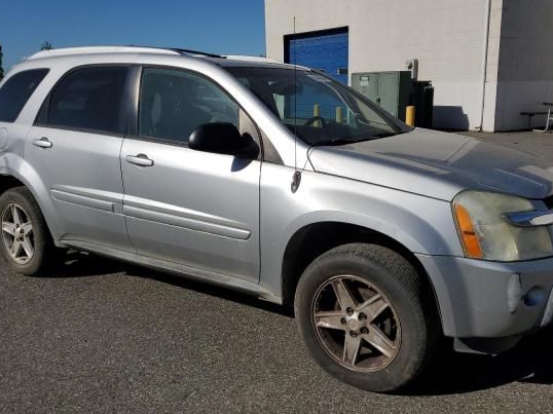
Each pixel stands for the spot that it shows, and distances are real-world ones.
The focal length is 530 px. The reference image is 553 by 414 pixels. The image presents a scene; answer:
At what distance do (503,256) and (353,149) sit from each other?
0.99 metres

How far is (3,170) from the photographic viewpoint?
4.30 meters

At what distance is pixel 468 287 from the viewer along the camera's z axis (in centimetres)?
243

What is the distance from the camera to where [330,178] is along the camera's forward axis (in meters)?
2.78

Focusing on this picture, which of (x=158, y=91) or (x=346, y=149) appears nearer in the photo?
(x=346, y=149)

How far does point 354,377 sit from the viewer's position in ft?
9.14

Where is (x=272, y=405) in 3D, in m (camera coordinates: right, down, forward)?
(-0.02, 0.99, 2.67)

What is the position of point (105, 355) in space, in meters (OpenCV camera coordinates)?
(-1.00, 0.87, 3.16)

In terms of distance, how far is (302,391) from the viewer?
2.78 m

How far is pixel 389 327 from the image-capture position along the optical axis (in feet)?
8.97

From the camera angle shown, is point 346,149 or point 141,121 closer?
point 346,149

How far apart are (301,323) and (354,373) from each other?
15.1 inches

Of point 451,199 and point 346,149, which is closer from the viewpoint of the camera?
point 451,199

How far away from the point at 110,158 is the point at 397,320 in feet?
7.11

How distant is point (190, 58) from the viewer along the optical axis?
3.49 meters

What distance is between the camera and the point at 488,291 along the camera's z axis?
2397 mm

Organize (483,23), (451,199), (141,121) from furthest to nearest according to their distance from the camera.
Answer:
(483,23) → (141,121) → (451,199)

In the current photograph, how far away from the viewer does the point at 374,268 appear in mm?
2606

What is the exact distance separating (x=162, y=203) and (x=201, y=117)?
605 mm

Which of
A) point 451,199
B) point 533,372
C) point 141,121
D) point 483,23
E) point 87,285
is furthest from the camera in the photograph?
point 483,23

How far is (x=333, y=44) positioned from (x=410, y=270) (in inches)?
696

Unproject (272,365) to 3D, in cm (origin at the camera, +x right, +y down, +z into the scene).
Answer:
(-2, 90, 305)

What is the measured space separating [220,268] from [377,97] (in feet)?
40.2
